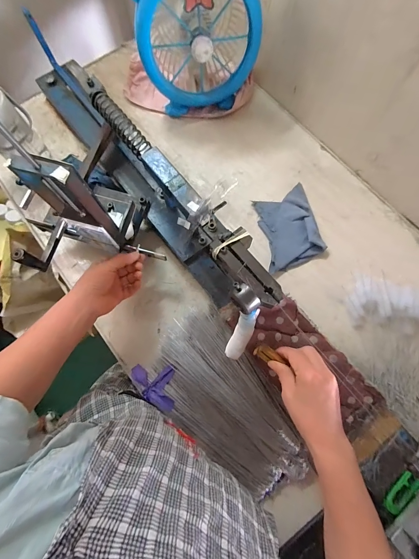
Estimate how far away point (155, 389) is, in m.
0.44
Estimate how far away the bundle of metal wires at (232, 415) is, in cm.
43.0
